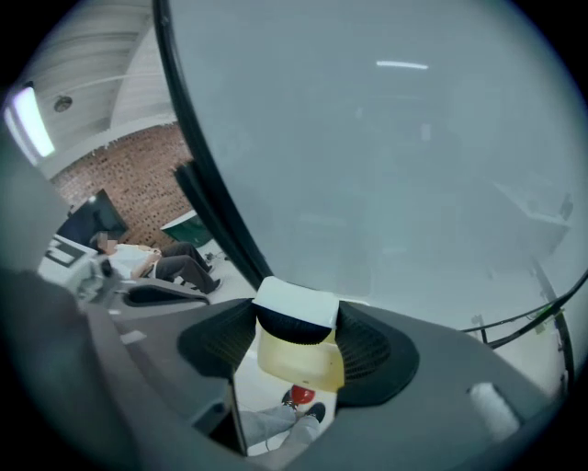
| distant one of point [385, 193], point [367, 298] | Point [367, 298] |
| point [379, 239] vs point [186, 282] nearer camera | Point [379, 239] |
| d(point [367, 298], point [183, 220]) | 256 centimetres |
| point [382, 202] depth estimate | 8 centimetres |
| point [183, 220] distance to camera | 187 centimetres |
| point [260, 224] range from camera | 12 centimetres |
